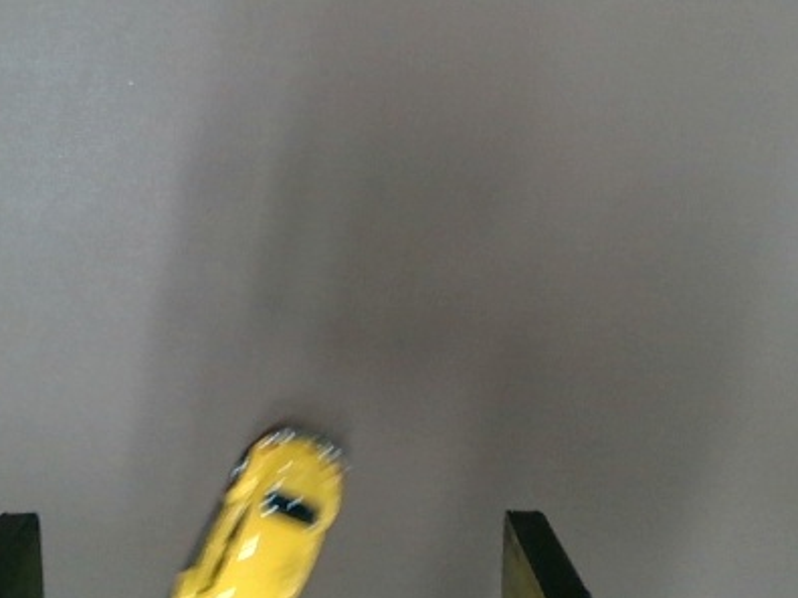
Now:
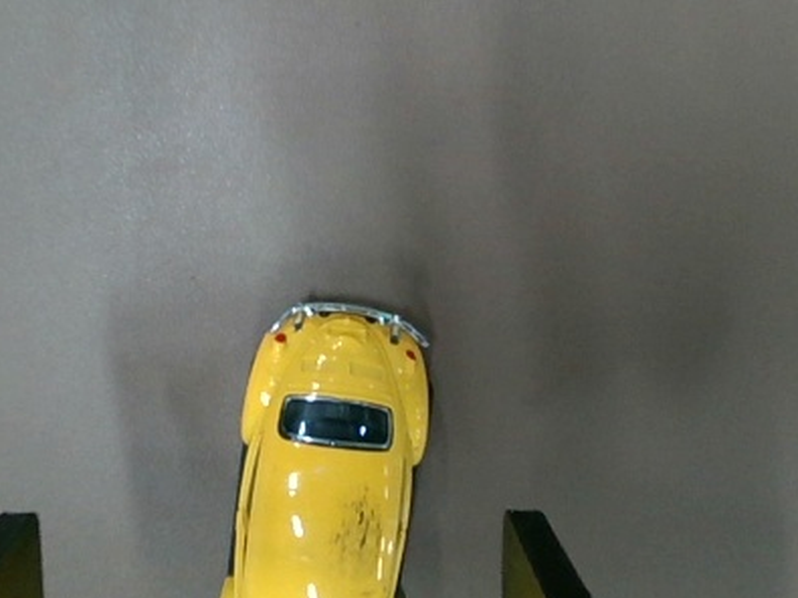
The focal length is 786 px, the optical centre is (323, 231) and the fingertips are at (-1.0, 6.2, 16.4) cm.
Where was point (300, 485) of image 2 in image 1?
[259, 541]
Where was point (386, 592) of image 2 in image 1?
out of view
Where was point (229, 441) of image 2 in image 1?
[216, 479]
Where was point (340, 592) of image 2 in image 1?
out of view
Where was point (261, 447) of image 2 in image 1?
[245, 513]
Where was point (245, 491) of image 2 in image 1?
[225, 528]
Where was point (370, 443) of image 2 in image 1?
[310, 518]
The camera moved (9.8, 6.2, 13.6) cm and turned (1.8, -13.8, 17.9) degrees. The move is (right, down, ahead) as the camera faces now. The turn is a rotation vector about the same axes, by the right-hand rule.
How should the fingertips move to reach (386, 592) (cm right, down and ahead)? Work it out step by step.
Same point in image 1: out of view, so can't triangulate
Estimated depth: about 17.3 cm
Right of the camera = (x - centre x) * depth / focal length = (386 - 323) * 17.3 / 786 = 1.4 cm
Down from the camera = (y - centre y) * depth / focal length = (592 - 231) * 17.3 / 786 = 7.9 cm
Offset = (right, down, depth) - fingertips = (1.4, 7.9, 17.3) - (-1.0, 6.2, 16.4) = (2.4, 1.7, 0.9) cm
Would closing now pinch that exact spot? no
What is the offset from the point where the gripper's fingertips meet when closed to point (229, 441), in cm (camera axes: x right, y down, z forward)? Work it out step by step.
Same point in image 1: (216, 479)
Lens distortion: small
Corrected for the turn = (216, 479) rotated by (-1.8, 13.8, -17.9) degrees = (490, 500)
Shift in x = 490 - 229 = 261 px
Pixels from centre = 490 - 323 = 167 px
Depth = (focal length * move right - pixels from centre * move ahead) / shift = (786 * 9.8 - 167 * 13.6) / 261 = (7702.8 - 2271.2) / 261 = 5431.6 / 261 = 20.8 cm
Right of the camera = (x - centre x) * depth / focal length = (229 - 323) * 20.8 / 786 = -2.5 cm
Down from the camera = (y - centre y) * depth / focal length = (441 - 231) * 20.8 / 786 = 5.6 cm
Offset = (right, down, depth) - fingertips = (-2.5, 5.6, 20.8) - (-1.0, 6.2, 16.4) = (-1.5, -0.6, 4.4) cm
Would closing now pinch that exact spot? no
